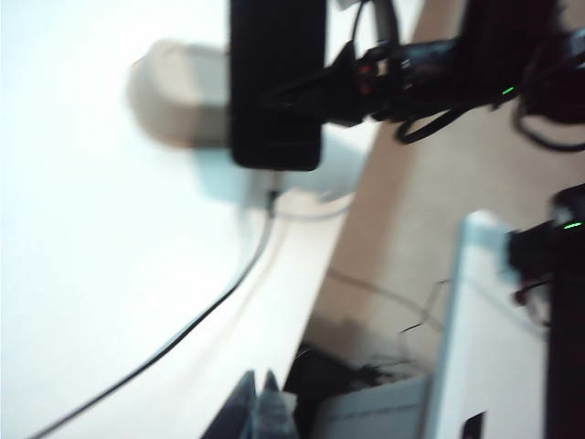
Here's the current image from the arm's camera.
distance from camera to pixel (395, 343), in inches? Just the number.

54

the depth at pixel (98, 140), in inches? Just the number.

15

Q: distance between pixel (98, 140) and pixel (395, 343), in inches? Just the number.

48

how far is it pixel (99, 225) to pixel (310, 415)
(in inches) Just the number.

30

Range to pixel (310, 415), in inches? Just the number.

38

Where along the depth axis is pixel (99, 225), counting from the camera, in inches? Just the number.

14

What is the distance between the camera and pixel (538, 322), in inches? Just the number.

21

